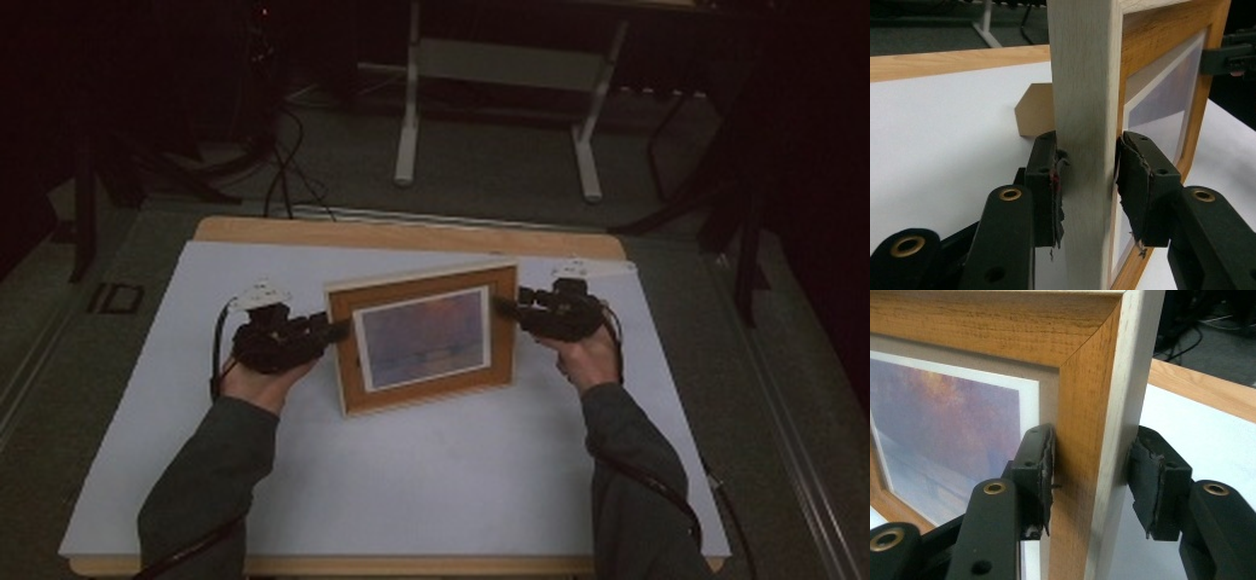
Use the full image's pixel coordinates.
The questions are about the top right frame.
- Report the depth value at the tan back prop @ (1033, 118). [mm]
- Estimated at 273 mm.
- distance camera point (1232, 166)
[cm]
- Maybe 38 cm.
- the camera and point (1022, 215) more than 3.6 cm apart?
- Yes
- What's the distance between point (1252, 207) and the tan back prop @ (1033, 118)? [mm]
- Approximately 294 mm.
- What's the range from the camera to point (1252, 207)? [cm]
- Approximately 32 cm.
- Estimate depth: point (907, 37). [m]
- It's about 1.52 m away.
